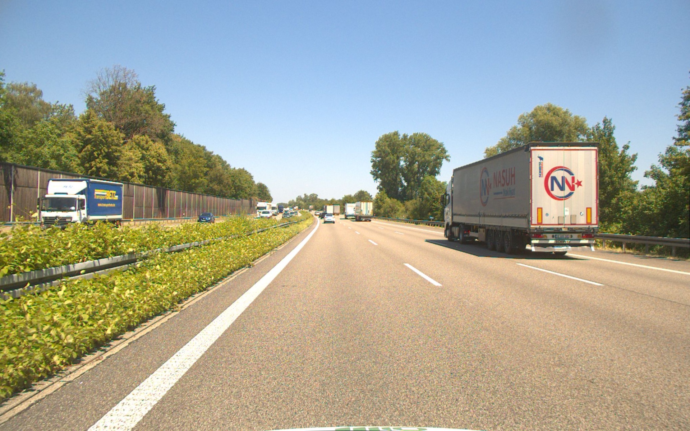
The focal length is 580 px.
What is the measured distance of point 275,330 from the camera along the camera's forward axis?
7.64 m

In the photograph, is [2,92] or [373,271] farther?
[2,92]

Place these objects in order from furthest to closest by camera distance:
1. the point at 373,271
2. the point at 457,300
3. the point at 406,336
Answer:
1. the point at 373,271
2. the point at 457,300
3. the point at 406,336

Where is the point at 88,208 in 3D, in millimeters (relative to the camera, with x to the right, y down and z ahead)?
(-17321, -203, 38377)

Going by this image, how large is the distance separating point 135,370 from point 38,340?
94 centimetres

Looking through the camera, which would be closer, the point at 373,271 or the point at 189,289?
the point at 189,289

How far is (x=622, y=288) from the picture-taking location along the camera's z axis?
490 inches

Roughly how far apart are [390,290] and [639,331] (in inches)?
207

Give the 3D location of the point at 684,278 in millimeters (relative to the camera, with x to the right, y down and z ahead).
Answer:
(8285, 1585, 14417)

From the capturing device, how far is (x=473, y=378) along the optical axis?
554 centimetres

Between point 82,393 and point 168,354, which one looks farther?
point 168,354

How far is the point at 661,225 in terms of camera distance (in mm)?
28942

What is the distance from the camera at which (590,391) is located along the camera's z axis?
5.11 meters

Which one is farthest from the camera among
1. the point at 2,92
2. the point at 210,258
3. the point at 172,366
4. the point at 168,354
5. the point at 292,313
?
the point at 2,92

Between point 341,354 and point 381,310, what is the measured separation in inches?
123

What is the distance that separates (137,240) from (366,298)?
4955 mm

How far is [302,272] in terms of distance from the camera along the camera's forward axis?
51.1 feet

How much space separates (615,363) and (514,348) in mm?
1101

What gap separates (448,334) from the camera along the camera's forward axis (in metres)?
7.58

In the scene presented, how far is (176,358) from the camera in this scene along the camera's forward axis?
6159mm

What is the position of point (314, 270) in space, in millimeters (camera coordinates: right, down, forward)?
(-1028, 1561, 16322)

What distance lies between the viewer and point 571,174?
65.8 ft

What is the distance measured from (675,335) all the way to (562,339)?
5.08ft
